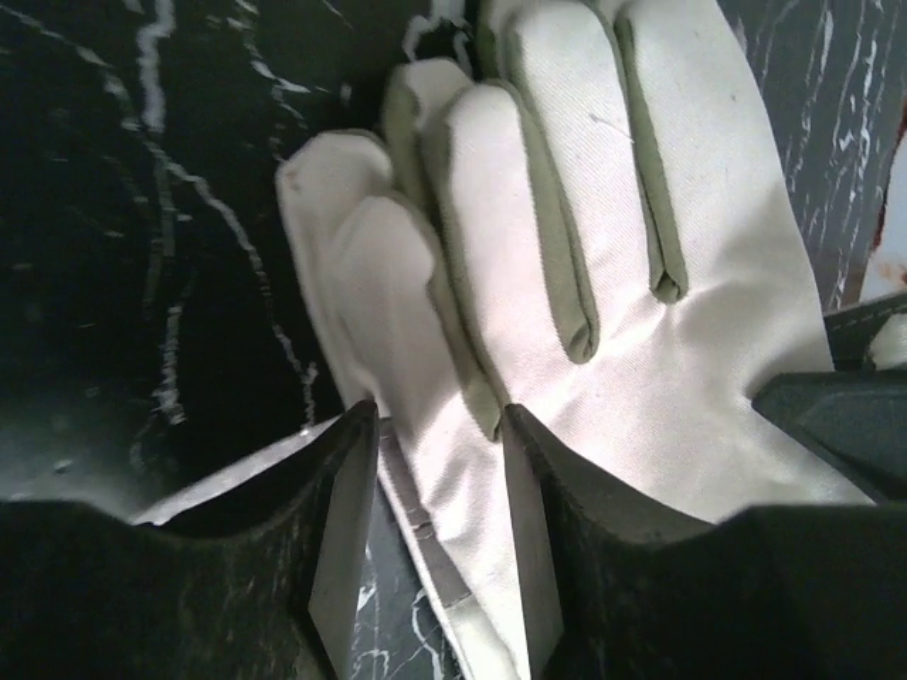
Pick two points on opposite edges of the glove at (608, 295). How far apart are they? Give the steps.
Physical size ≈ 12.8 cm
Edge pixels: (373, 397), (792, 216)
Size in the image = √((792 - 373)² + (397 - 216)²) = 456 px
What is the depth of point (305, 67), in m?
0.120
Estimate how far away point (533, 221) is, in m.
0.135
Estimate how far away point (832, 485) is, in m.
0.163
